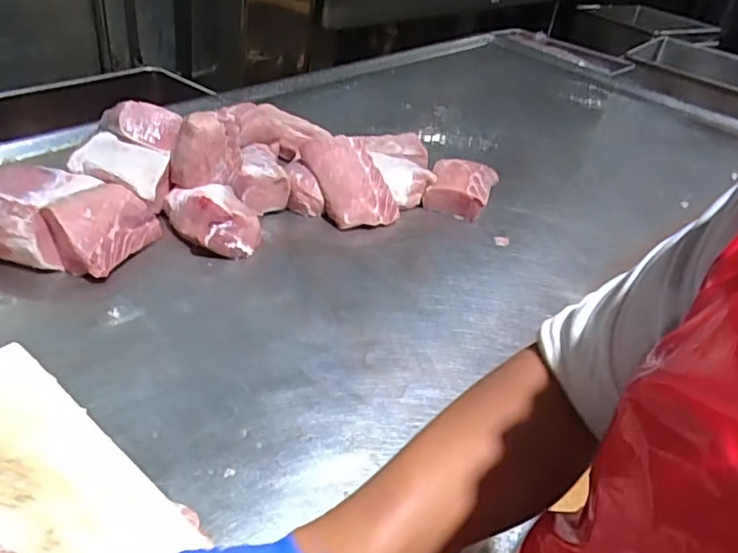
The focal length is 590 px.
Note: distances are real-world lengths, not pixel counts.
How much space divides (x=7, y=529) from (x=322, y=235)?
74.1 centimetres

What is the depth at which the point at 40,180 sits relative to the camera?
39.24 inches

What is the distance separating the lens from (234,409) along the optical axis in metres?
0.732

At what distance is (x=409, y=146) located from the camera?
128.8 cm

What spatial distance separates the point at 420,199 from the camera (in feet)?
3.863

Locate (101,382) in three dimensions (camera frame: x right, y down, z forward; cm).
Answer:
(-33.9, 13.4, 74.9)

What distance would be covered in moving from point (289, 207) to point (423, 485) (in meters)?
0.828

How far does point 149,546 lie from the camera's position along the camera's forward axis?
16.35 inches

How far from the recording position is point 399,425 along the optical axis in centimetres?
74.8

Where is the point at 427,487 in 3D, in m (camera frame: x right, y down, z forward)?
(0.034, 0.123, 0.349)

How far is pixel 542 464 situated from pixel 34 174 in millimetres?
979

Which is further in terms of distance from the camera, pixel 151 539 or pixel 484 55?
pixel 484 55

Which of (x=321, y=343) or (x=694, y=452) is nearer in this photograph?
(x=694, y=452)

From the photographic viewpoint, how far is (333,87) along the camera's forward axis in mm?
1714

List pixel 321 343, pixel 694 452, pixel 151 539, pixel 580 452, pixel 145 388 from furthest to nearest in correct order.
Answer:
1. pixel 321 343
2. pixel 145 388
3. pixel 151 539
4. pixel 580 452
5. pixel 694 452

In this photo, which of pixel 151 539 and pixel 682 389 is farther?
pixel 151 539

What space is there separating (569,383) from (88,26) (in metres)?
2.669

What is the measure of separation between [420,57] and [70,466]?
184.0 cm

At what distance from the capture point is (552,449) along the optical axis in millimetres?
372

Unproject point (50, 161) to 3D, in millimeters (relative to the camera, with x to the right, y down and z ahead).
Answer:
(-659, -240, 1206)

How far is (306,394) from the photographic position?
0.767m

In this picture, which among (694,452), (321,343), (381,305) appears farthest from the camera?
(381,305)

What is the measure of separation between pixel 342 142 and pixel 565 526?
2.986ft
